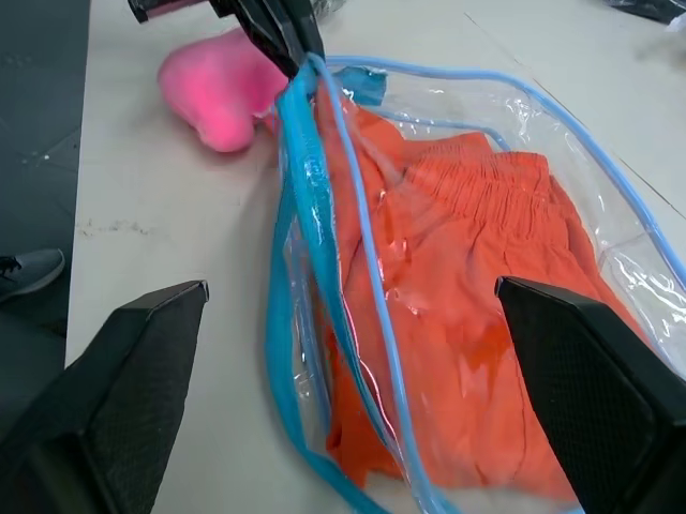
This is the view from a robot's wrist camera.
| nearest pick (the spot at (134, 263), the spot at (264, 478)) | the spot at (264, 478) |
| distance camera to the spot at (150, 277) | 21.2cm |
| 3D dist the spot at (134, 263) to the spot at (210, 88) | 11.1cm |
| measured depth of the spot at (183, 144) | 27.5cm |
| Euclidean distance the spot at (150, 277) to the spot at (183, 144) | 10.6cm |
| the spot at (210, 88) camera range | 24.6cm |
